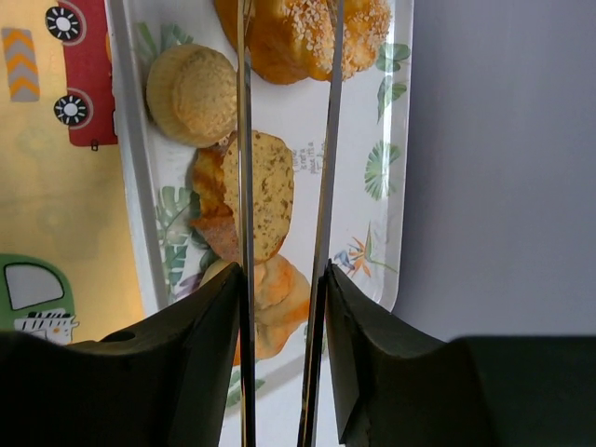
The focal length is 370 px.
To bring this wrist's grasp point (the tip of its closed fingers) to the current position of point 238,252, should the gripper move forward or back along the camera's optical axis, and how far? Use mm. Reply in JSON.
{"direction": "forward", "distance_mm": 130}

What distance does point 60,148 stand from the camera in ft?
0.747

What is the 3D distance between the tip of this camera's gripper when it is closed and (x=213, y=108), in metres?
0.145

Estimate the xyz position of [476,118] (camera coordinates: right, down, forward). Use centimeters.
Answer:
(19.3, -12.0, 39.2)

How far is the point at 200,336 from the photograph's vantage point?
0.282 feet

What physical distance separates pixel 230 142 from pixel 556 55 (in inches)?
11.93

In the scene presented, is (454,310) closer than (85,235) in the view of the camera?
No

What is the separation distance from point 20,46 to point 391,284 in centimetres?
44.5

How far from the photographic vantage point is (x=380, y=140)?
42.4cm

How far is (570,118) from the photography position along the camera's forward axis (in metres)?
0.326

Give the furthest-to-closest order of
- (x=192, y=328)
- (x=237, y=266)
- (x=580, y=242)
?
1. (x=580, y=242)
2. (x=237, y=266)
3. (x=192, y=328)

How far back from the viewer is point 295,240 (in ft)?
1.213

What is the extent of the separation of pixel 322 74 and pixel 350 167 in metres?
0.158

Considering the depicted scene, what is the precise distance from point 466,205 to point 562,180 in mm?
99

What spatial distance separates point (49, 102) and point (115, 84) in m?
0.041

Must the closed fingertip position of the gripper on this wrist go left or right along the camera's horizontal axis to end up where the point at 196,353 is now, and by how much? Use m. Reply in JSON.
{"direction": "left", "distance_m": 0.017}

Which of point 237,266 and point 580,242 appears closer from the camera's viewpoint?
point 237,266

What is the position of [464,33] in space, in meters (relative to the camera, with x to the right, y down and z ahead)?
(0.177, -0.209, 0.385)

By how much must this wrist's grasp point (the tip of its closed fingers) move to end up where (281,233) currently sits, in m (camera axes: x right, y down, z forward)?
(-0.007, -0.013, 0.145)

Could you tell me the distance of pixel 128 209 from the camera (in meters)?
0.263

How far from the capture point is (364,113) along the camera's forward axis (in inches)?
15.61

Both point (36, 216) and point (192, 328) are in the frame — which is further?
point (36, 216)

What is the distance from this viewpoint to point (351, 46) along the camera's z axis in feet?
0.859

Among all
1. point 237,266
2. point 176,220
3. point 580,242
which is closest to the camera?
point 237,266

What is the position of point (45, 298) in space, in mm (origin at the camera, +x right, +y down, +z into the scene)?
(-168, 46, 240)

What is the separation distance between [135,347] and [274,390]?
358mm

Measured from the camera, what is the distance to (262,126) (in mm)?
315
